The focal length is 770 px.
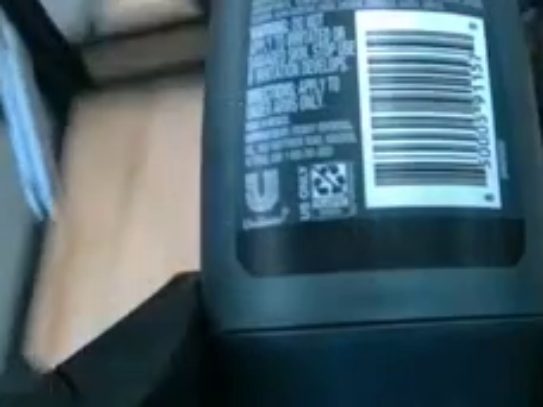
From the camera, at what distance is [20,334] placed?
55.7 centimetres

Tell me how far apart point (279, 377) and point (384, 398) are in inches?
0.45

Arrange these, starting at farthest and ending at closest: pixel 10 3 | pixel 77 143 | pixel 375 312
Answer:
pixel 77 143, pixel 10 3, pixel 375 312

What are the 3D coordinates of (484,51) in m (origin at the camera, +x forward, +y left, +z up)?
(0.089, -0.025, 0.018)

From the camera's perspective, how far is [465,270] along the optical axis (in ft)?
0.27

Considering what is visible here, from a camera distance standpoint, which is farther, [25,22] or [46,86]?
[46,86]

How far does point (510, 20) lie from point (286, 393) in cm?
5.2

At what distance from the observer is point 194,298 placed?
0.318 ft

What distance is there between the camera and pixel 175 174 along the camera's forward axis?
598 mm

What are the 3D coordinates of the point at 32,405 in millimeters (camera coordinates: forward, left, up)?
(69, 21, -18)

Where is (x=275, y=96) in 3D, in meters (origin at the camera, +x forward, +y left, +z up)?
(0.089, -0.001, 0.012)

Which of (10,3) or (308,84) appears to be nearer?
(308,84)

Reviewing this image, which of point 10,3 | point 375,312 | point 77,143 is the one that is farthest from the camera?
point 77,143

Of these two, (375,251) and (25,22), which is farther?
(25,22)

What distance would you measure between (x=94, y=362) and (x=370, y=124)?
3.8 cm

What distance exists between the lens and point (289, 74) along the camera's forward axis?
8.8 cm

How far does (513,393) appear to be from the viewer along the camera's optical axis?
84 mm

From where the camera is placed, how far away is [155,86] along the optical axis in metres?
0.66

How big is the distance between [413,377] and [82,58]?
629mm

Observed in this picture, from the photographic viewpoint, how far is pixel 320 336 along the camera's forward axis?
8.2 cm

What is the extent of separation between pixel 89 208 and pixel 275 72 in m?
0.53

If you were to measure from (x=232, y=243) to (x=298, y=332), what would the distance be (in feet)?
0.04

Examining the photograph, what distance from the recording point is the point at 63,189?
0.62 metres
